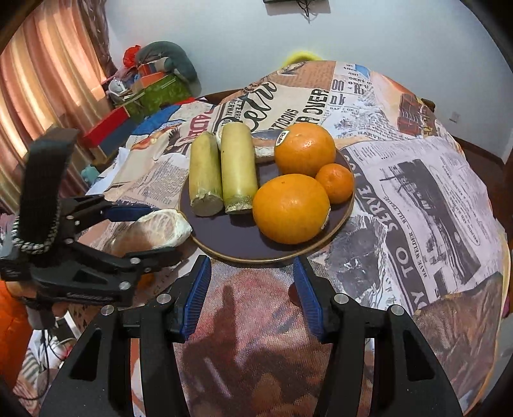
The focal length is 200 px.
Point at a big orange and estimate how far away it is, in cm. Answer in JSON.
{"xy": [291, 206], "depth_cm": 14.1}
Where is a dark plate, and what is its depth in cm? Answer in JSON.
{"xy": [232, 238], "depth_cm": 18.4}
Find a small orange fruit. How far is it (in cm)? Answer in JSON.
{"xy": [305, 147], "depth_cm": 17.6}
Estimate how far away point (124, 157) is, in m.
0.64
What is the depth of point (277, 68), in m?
1.15
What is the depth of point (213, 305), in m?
0.14
